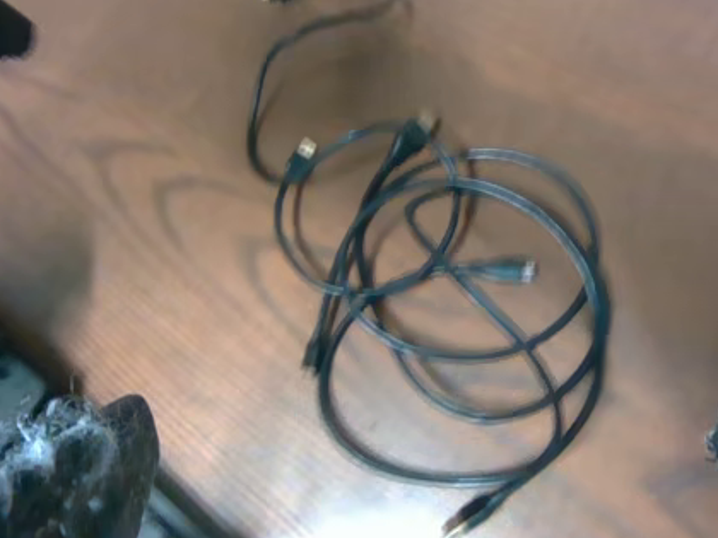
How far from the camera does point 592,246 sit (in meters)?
0.365

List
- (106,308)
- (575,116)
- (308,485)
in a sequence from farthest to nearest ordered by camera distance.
(106,308), (575,116), (308,485)

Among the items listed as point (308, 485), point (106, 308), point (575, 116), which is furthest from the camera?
point (106, 308)

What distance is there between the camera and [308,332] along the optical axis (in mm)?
414

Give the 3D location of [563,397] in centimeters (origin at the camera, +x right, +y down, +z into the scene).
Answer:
(12.9, 8.1, 33.8)

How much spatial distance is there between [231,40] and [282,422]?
37.2cm

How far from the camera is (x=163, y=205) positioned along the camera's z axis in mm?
503

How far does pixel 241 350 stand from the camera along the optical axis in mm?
426

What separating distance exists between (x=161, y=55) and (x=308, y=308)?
12.98 inches

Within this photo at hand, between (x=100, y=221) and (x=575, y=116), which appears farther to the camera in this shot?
(x=100, y=221)

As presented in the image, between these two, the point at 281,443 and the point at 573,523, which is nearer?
the point at 573,523

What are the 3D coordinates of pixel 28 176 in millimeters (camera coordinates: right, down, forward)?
(-316, -90, 572)

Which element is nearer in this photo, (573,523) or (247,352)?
(573,523)

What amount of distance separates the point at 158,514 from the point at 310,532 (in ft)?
0.337

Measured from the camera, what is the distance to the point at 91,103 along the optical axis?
58.1cm

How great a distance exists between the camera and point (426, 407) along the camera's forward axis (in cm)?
36.5

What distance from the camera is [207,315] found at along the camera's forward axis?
0.448 m

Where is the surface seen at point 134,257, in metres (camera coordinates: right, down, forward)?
(-0.187, -0.010, 0.493)

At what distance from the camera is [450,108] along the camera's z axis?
44.3 cm

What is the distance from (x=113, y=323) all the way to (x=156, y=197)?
0.114 metres

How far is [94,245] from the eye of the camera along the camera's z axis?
1.679ft

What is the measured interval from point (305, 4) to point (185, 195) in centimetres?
22.0

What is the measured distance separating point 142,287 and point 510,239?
0.300 metres
